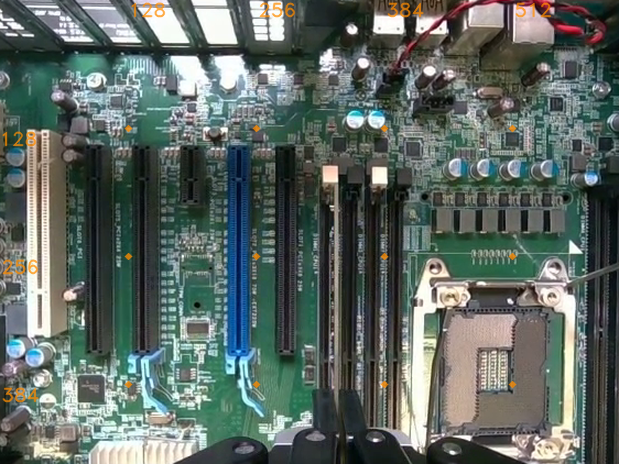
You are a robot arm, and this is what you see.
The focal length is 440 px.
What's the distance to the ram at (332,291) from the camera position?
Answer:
approx. 194 mm
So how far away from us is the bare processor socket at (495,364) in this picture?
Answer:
approx. 197 mm
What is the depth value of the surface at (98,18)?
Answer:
approx. 165 mm
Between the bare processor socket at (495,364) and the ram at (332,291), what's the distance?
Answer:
approx. 82 mm
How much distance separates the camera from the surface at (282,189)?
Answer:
approx. 191 mm
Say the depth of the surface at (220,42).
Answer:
approx. 185 mm
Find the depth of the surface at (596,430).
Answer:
approx. 199 mm
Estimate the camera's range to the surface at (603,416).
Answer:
approx. 200 mm
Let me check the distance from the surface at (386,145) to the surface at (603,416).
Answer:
approx. 161 mm
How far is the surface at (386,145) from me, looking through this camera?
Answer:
approx. 197 mm
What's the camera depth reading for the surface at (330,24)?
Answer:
approx. 196 mm
